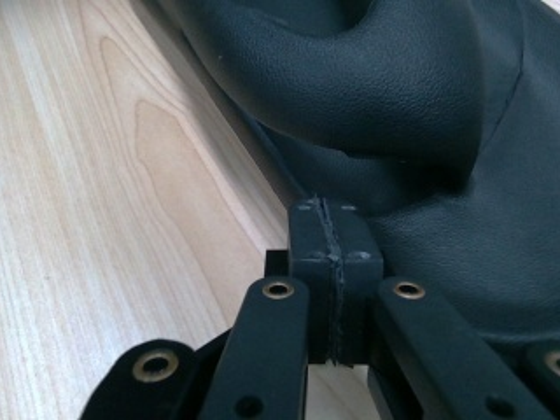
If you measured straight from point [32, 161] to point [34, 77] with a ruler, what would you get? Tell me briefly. About 6 cm.
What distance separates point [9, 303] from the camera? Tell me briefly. The depth is 14 cm.
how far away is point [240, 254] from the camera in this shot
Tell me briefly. 13 cm, roughly.
